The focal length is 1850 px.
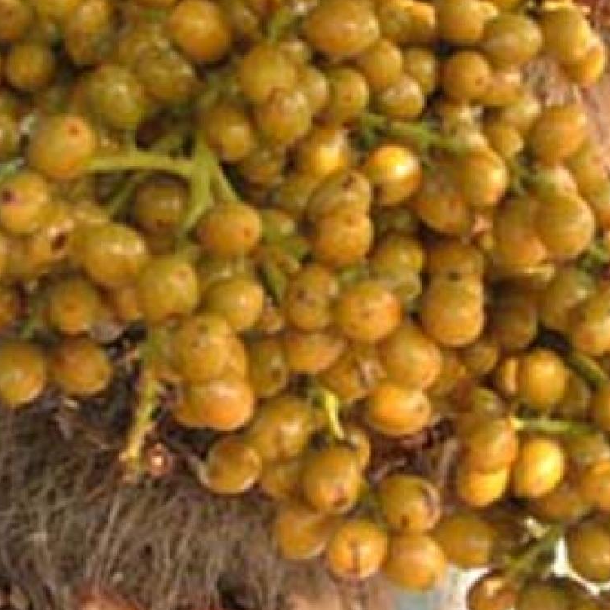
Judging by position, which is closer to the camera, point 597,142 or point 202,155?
point 202,155

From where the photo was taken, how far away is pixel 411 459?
3.13 ft

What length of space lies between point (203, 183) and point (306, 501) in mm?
157

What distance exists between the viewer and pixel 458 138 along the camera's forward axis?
2.55ft

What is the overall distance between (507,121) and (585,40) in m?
0.07

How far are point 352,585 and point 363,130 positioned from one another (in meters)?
0.43

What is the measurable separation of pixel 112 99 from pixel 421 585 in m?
0.26

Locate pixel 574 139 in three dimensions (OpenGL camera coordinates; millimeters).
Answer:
(116, 71, -793)

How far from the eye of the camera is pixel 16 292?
0.79 m

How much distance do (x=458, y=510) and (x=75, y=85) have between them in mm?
272

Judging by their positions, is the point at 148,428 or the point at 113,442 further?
the point at 113,442

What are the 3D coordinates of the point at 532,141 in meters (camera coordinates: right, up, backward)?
(0.10, 0.07, -0.80)

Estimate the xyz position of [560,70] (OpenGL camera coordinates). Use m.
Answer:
(0.13, 0.12, -0.92)

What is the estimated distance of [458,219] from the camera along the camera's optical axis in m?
0.78

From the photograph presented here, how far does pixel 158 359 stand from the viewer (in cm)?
75

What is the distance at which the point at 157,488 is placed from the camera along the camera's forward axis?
3.50 ft

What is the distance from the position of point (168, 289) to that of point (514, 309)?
0.59 ft

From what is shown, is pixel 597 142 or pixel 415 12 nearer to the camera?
pixel 415 12

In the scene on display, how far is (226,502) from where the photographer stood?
3.49 feet

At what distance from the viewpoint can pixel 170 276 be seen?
0.71m

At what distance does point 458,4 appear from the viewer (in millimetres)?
796
